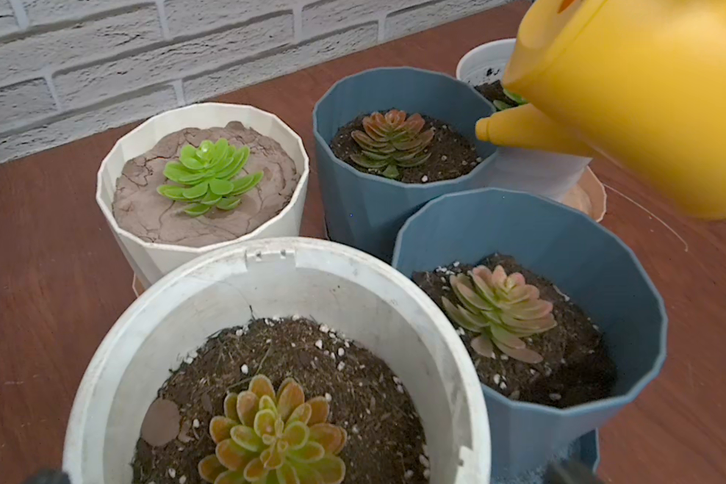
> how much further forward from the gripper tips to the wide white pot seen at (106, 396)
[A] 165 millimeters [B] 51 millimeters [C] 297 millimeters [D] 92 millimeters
D
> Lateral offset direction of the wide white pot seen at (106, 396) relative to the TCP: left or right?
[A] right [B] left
B
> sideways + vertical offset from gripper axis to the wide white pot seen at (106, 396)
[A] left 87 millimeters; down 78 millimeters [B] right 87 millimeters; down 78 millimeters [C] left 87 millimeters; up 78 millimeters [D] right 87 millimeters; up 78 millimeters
A
